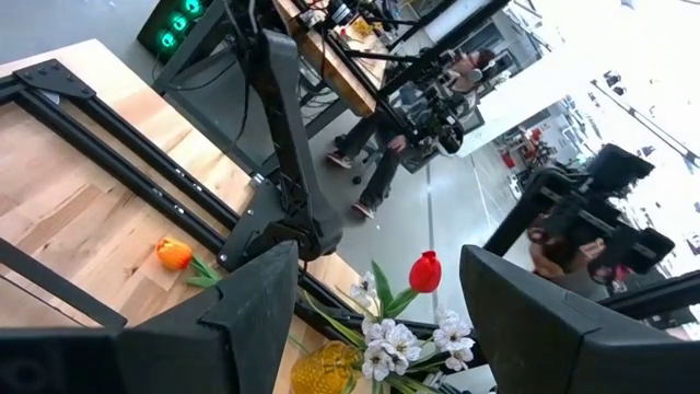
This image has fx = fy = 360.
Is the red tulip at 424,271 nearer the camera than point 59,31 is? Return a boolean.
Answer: True
